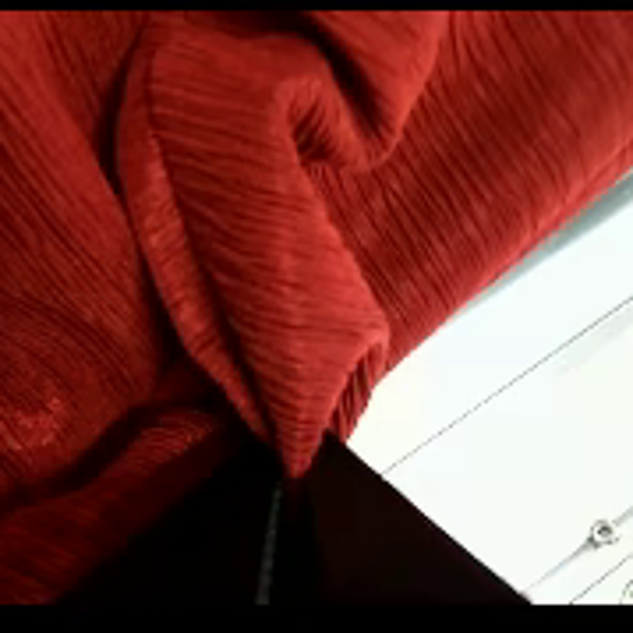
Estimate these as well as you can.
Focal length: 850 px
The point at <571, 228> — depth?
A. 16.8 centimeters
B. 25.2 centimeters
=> B
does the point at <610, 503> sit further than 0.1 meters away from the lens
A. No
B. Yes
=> B
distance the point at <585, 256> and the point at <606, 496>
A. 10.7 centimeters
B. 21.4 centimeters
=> A
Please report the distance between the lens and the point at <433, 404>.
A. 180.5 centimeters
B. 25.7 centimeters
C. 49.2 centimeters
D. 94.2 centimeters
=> B
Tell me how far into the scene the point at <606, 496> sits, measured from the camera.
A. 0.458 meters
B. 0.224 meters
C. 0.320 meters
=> C
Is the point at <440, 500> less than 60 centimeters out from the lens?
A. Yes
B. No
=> A
